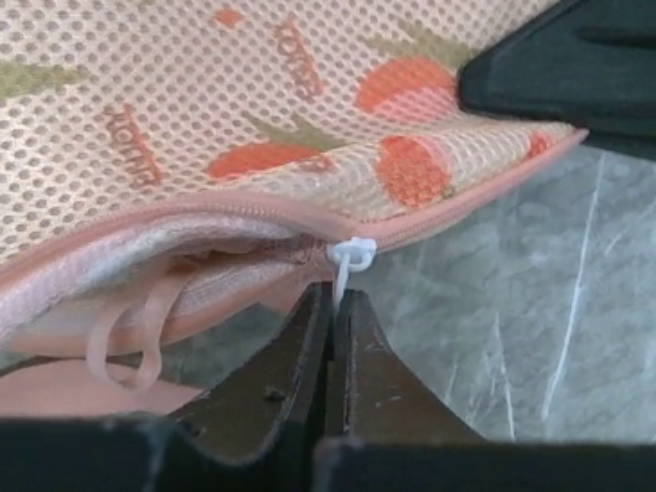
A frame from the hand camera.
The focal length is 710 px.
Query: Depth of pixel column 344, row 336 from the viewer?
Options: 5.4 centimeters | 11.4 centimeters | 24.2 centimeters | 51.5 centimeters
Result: 11.4 centimeters
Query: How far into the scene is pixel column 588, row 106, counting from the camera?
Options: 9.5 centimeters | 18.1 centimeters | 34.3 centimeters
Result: 18.1 centimeters
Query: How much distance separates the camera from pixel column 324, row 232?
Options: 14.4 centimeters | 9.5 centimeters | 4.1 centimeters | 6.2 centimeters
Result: 14.4 centimeters
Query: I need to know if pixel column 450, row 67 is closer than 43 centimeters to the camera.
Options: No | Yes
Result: Yes
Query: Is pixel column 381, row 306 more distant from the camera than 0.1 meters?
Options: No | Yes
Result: Yes
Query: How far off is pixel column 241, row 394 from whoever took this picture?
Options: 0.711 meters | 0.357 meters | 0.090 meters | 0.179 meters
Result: 0.090 meters
